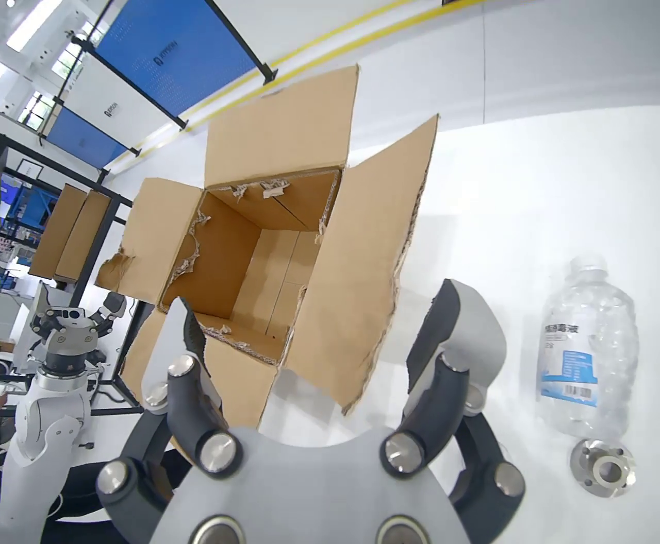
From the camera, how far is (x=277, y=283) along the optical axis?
0.51m

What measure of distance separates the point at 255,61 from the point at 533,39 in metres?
1.86

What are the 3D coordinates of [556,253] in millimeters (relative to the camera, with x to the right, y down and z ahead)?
(279, -25, 283)

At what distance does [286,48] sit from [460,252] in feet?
7.68

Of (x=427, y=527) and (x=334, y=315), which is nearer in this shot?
(x=427, y=527)

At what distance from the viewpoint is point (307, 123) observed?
1.030ft

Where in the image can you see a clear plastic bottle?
(588, 350)

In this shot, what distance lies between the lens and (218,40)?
1784 mm

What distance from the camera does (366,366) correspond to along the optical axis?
0.610 feet

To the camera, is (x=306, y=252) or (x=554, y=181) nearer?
(x=554, y=181)

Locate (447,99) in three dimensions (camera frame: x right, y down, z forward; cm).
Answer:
(60.7, -84.8, 115.1)

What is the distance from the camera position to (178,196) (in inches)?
18.10

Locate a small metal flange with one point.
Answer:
(604, 466)

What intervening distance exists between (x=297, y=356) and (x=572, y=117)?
473mm

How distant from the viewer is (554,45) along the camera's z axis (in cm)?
94.4

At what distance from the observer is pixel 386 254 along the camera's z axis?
19.8cm

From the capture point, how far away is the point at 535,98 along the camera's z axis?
92.6 centimetres

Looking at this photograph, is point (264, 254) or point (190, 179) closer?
point (264, 254)

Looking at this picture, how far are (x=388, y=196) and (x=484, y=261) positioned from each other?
0.645 feet
